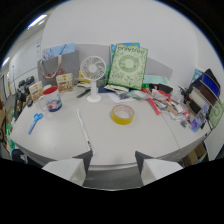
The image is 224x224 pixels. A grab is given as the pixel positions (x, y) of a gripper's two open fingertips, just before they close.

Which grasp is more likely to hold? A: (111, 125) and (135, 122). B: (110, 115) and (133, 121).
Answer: B

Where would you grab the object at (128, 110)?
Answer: [[111, 113], [133, 117]]

